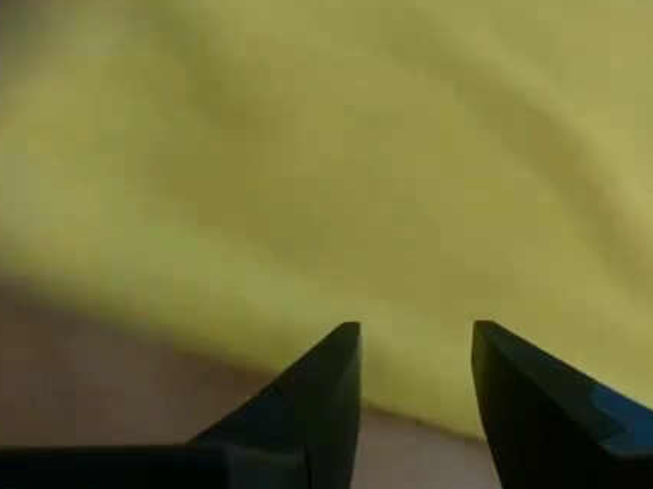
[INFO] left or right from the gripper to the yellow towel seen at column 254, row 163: Left
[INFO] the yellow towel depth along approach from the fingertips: 4 centimetres
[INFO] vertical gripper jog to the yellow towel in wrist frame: Up: 3 centimetres
